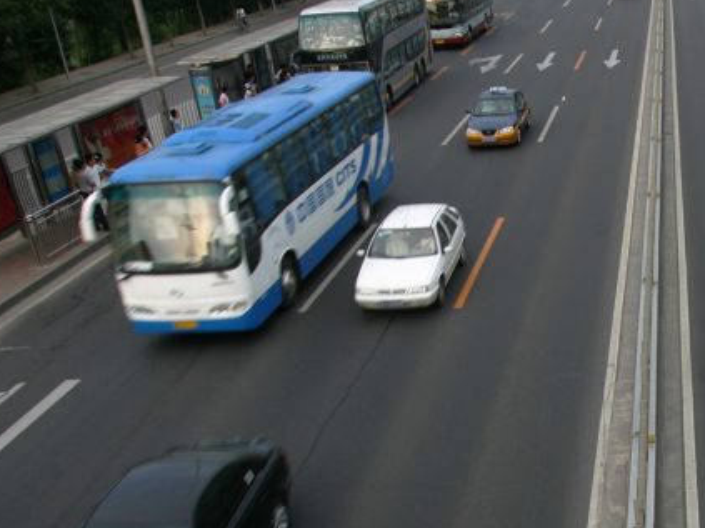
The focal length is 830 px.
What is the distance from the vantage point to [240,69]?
32.4 meters

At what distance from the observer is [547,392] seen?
1240 cm

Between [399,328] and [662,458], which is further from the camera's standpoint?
[399,328]

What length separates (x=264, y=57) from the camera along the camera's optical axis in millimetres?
34546

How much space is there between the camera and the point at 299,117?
1783cm

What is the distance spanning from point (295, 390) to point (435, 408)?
2.39 metres

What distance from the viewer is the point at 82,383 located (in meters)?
14.5

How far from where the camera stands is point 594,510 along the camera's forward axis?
9.69 meters

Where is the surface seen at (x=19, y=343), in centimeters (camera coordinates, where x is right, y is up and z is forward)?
(-662, -159, 1645)

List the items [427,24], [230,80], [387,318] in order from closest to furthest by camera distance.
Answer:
[387,318]
[230,80]
[427,24]

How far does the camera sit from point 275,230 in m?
15.9

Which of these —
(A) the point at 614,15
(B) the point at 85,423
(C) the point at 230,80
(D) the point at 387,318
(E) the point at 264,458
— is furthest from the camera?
(A) the point at 614,15

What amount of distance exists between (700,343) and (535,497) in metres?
5.06

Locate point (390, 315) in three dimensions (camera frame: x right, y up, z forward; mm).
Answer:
(728, -985, 15695)

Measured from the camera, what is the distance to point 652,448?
10.1 metres

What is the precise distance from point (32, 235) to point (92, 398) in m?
7.55

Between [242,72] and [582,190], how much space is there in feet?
52.7

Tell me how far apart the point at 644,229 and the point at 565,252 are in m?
2.03

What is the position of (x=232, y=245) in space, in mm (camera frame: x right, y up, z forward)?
(-2078, 313, 14375)

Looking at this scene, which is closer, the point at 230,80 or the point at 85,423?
the point at 85,423

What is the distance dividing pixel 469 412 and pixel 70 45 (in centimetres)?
5204

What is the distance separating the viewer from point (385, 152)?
2222 cm

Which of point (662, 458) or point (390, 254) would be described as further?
point (390, 254)
